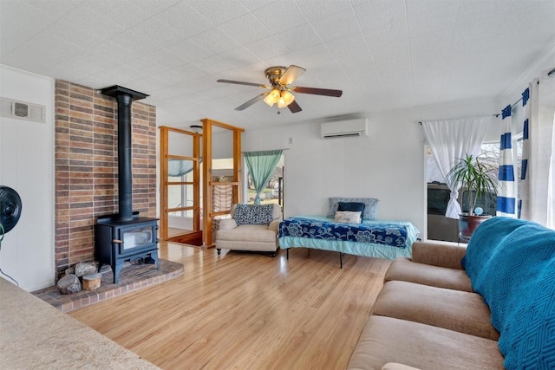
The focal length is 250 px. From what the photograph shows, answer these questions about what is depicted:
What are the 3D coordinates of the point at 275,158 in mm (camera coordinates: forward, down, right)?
(5316, -561, -45)

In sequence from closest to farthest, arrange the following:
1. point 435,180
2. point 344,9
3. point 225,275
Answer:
point 344,9 → point 225,275 → point 435,180

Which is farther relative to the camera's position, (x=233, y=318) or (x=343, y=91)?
(x=343, y=91)

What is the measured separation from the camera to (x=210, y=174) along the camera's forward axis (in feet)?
15.8

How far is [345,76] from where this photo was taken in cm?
288

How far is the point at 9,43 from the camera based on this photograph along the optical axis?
217 cm

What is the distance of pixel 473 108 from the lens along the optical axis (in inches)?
148

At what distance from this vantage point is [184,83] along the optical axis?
3090mm

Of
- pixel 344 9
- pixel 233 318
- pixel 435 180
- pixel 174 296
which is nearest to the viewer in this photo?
pixel 344 9

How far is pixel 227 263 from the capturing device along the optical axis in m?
3.76

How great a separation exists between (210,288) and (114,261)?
3.66 ft

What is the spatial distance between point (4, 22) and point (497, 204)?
5330 mm

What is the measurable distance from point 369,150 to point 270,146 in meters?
2.02

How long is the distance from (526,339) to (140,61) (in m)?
3.30

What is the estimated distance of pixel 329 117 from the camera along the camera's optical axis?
4.71 meters

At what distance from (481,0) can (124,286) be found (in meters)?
3.96

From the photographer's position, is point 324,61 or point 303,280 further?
point 303,280

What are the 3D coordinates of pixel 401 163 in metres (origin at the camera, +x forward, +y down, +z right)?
(4.26, -0.36, 2.07)

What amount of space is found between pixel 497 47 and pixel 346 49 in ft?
4.32

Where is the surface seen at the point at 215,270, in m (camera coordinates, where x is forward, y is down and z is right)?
(3.46, 1.17, -0.84)

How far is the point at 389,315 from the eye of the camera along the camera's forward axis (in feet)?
4.96

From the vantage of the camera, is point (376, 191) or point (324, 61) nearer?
point (324, 61)

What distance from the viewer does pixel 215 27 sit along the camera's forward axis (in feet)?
6.40
